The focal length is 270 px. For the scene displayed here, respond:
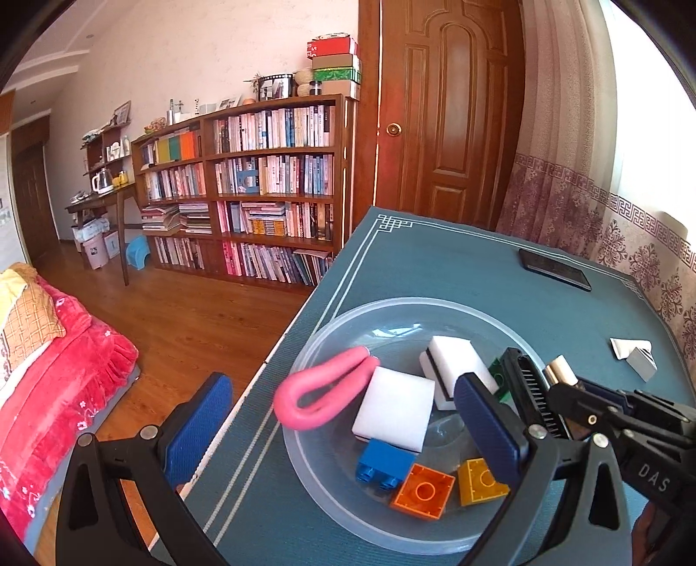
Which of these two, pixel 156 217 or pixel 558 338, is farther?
pixel 156 217

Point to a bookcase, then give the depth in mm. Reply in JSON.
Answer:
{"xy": [260, 196], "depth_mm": 1326}

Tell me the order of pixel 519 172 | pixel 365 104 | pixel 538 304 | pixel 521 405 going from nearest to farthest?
pixel 521 405, pixel 538 304, pixel 519 172, pixel 365 104

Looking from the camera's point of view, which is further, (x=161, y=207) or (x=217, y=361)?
(x=161, y=207)

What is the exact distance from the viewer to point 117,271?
177.6 cm

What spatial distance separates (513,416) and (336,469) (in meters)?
0.12

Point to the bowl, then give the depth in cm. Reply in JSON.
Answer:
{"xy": [330, 331], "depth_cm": 22.5}

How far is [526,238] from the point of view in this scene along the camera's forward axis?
82.0 centimetres

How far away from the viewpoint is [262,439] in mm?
180

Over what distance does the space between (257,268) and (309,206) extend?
535mm

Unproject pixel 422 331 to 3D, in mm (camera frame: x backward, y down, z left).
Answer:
(-255, 33, -78)

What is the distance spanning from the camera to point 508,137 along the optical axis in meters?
0.96

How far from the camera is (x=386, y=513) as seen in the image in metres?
0.12

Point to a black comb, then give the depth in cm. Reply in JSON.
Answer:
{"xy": [528, 392], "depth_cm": 14.9}

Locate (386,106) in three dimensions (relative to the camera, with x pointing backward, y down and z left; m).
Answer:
(-1.053, -0.936, -0.214)

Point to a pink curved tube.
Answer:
(322, 392)

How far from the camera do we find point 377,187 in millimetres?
1313

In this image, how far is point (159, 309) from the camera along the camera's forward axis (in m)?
1.40

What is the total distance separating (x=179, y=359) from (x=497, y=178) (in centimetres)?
182.3

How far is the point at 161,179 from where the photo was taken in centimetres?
144.1

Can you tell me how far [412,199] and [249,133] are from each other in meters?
0.94
